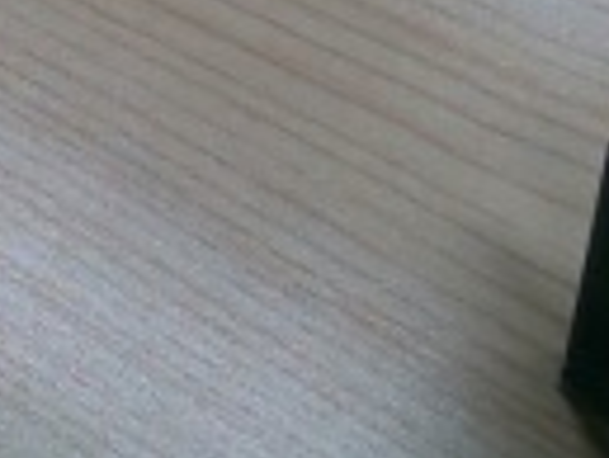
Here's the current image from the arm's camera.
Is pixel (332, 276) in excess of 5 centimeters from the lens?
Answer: Yes.
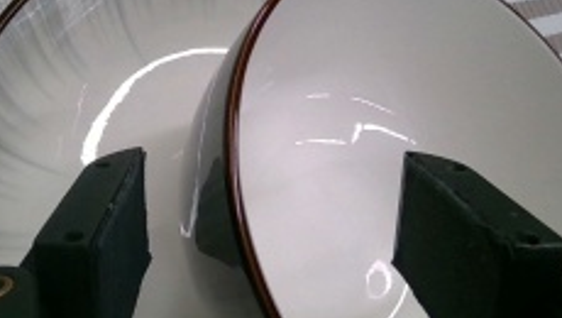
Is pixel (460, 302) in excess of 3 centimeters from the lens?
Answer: Yes.
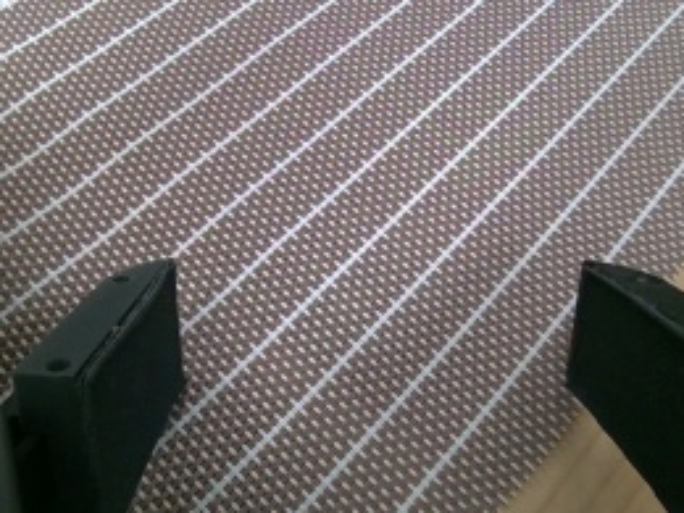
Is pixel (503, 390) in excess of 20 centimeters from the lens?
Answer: No.
